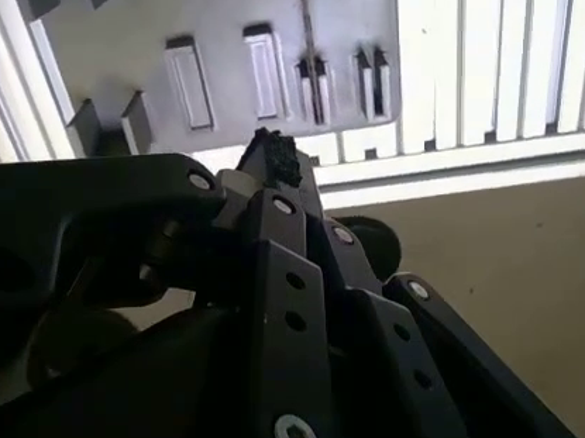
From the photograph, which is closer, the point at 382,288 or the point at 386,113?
the point at 382,288

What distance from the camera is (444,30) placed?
0.335 metres

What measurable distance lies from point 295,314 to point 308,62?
26.9cm

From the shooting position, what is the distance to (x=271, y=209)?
0.377 feet

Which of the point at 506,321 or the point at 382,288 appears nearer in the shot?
the point at 382,288

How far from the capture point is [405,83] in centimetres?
35.4

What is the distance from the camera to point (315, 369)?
77 millimetres

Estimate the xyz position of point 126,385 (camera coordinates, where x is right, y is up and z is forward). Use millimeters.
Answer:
(-20, -20, 68)

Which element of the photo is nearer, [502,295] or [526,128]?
[526,128]

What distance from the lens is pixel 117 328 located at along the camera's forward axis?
0.090 metres

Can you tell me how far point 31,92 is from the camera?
349 mm

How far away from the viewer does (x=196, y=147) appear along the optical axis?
0.363 m

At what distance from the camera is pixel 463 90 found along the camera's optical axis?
14.12 inches

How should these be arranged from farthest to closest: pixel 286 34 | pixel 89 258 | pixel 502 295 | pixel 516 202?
pixel 502 295 > pixel 516 202 > pixel 286 34 > pixel 89 258

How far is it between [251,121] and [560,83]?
0.199 metres

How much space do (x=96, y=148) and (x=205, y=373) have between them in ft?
0.976

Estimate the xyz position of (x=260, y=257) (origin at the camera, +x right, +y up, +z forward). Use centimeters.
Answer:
(-0.6, -0.6, 9.4)

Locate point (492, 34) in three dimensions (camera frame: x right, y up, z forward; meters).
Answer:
(0.121, 0.112, 0.338)

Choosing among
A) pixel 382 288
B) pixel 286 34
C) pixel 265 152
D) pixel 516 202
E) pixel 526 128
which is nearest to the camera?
pixel 382 288

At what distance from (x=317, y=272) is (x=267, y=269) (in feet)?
0.040

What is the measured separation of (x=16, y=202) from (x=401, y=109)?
0.306 meters

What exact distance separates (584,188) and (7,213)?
138.0 centimetres

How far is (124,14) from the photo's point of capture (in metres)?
0.314
